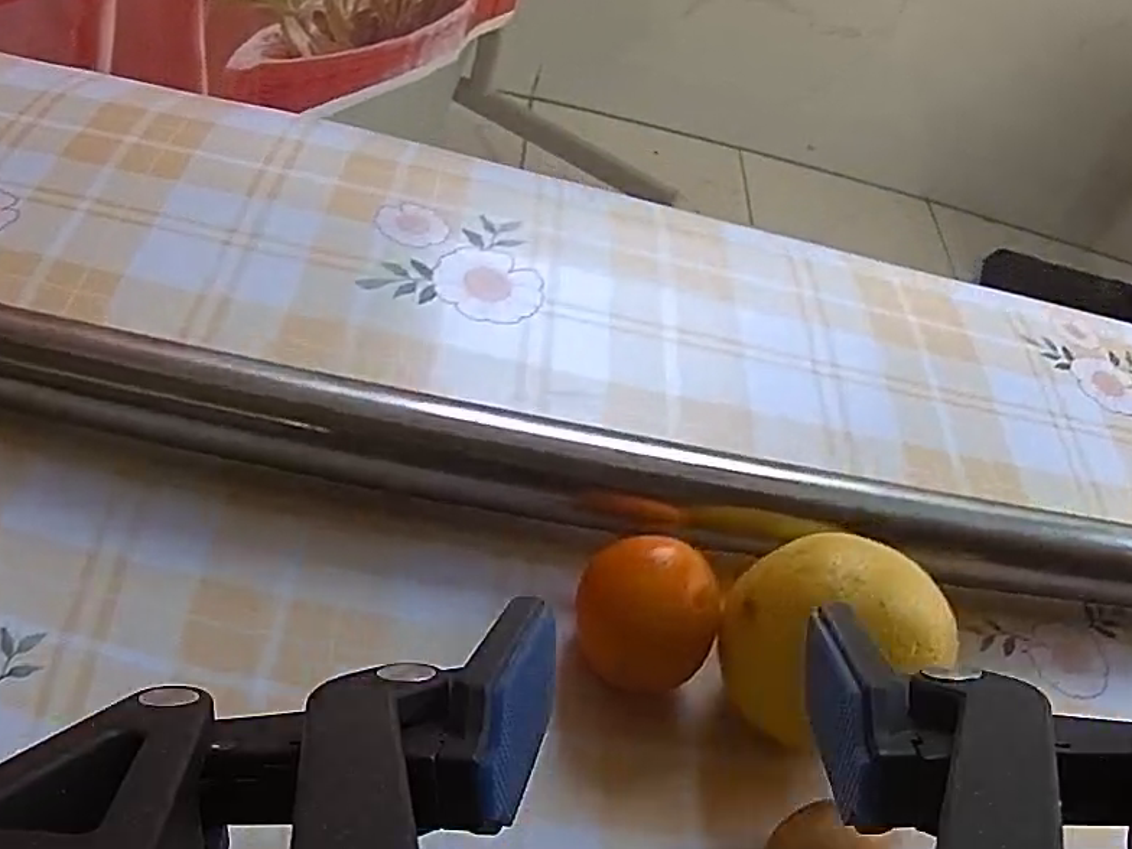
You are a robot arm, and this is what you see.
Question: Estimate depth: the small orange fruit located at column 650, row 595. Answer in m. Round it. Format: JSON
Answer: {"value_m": 0.25}

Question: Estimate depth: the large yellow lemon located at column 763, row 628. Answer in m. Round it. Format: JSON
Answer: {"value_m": 0.24}

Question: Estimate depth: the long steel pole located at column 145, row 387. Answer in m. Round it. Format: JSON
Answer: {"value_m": 0.26}

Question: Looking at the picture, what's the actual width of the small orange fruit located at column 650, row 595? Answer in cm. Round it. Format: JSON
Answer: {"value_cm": 3}

